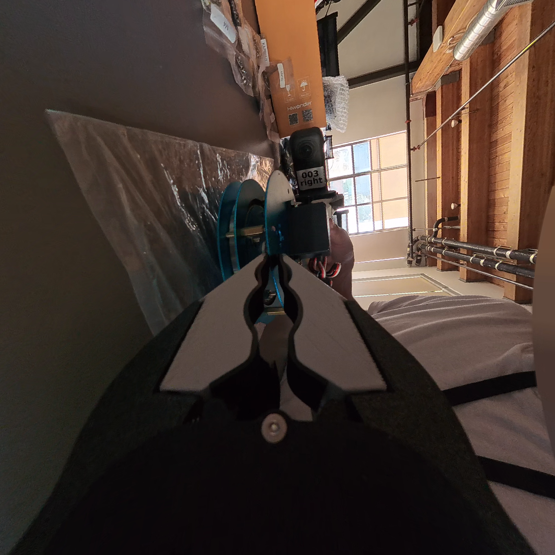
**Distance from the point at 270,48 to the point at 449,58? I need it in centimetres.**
583 cm.

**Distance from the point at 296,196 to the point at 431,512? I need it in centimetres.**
32 cm.

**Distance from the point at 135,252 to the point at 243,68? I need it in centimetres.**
28 cm.

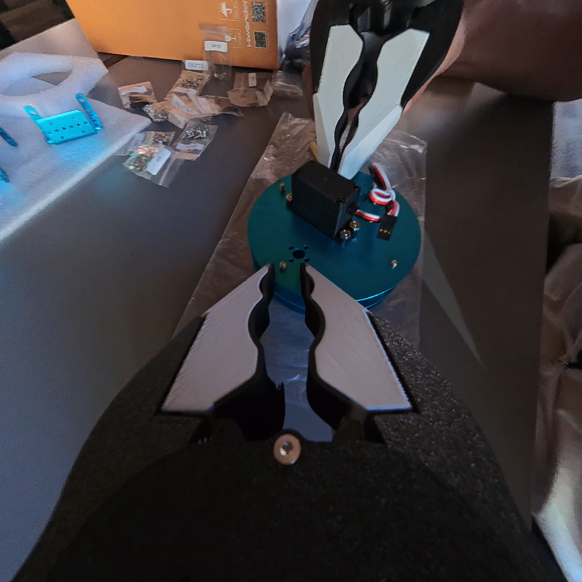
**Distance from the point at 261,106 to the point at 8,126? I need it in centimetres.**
29 cm.

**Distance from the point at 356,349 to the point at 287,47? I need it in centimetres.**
44 cm.

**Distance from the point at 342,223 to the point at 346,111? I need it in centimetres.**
8 cm.

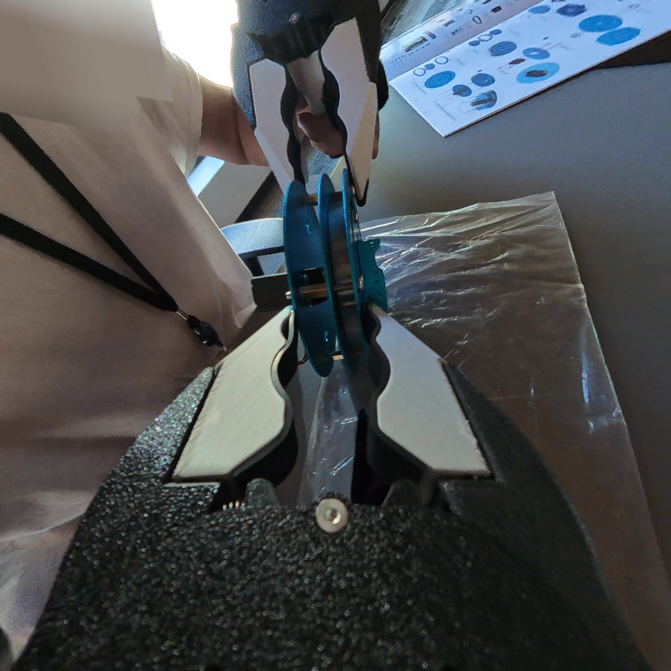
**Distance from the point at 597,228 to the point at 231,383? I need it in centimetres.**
27 cm.

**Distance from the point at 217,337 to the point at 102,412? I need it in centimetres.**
12 cm.

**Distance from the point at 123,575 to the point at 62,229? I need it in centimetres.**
25 cm.

